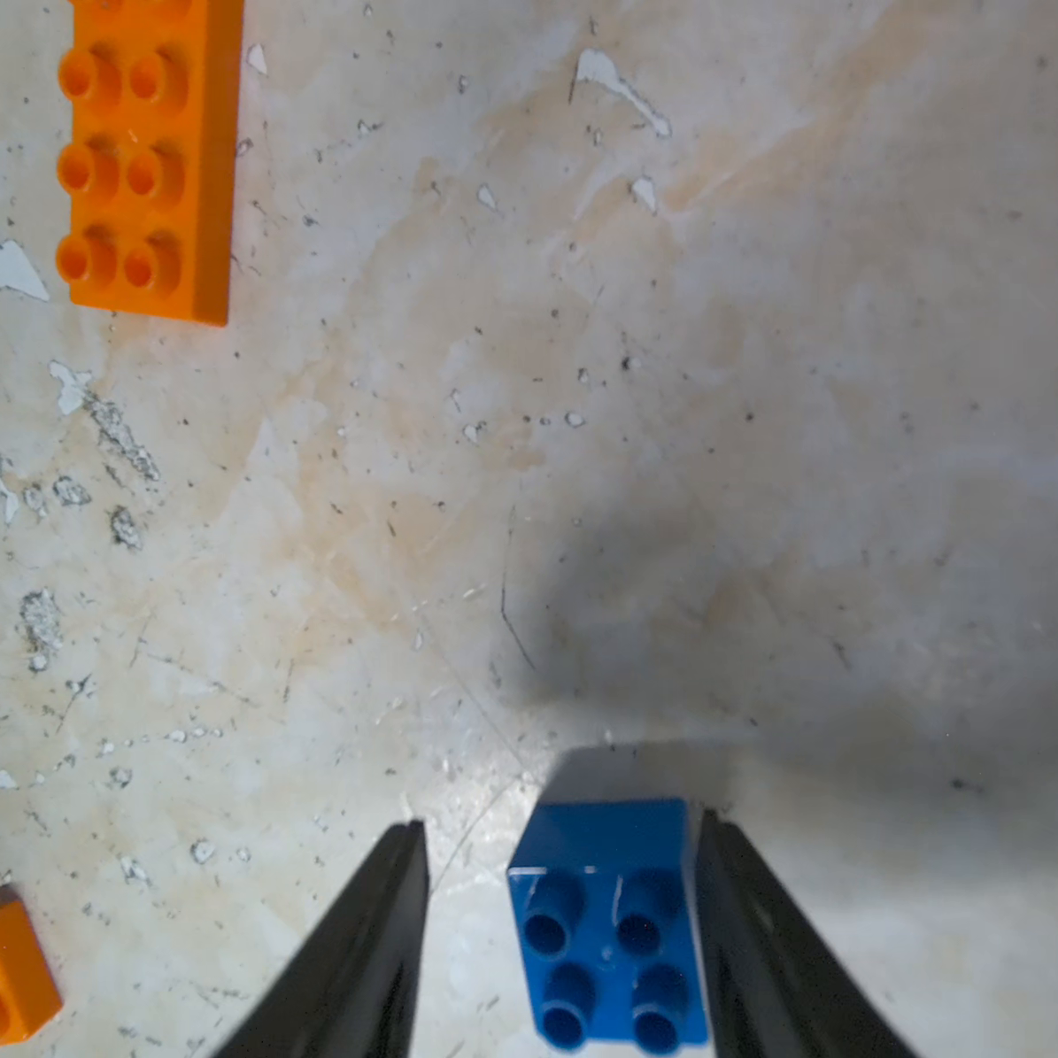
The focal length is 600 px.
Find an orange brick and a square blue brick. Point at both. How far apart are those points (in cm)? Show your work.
Orange brick: pixel (148, 75), depth ≈ 11.4 cm
Square blue brick: pixel (602, 857), depth ≈ 10.2 cm
Offset in the image plane ≈ 15.8 cm
Depth offset = 11.4 − 10.2 = 1.2 cm
Distance = √(offset in the image plane² + depth offset²) = √(15.8² + 1.2²) = 15.8 cm
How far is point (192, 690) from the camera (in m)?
0.14
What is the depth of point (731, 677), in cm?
11.2
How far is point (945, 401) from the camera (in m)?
0.10
